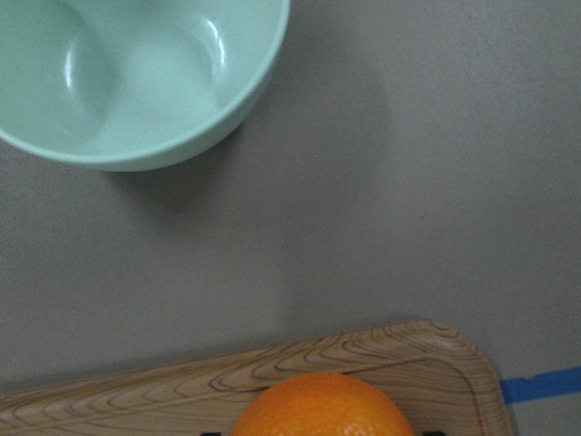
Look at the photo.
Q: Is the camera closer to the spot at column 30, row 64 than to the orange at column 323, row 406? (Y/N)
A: N
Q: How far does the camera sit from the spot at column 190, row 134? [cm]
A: It's roughly 14.3 centimetres from the lens.
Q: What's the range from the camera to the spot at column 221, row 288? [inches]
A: Depth: 7.3 inches.
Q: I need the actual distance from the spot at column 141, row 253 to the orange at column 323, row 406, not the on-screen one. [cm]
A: My estimate is 10.6 centimetres.
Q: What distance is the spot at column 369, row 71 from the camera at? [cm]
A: Maybe 21.0 centimetres.
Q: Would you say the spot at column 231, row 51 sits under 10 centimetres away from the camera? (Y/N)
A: N
